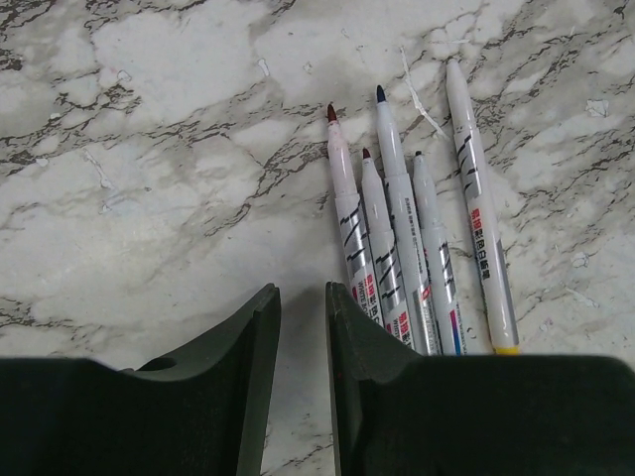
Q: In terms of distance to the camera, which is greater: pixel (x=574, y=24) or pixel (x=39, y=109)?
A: Pixel (x=574, y=24)
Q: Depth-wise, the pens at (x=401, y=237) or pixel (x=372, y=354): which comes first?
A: Pixel (x=372, y=354)
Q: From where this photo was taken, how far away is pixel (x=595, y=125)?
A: 172 millimeters
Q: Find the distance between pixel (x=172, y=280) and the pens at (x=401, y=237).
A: 93 millimeters
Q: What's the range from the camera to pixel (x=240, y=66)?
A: 149 millimeters
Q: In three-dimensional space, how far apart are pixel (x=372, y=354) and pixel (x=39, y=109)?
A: 147 millimeters
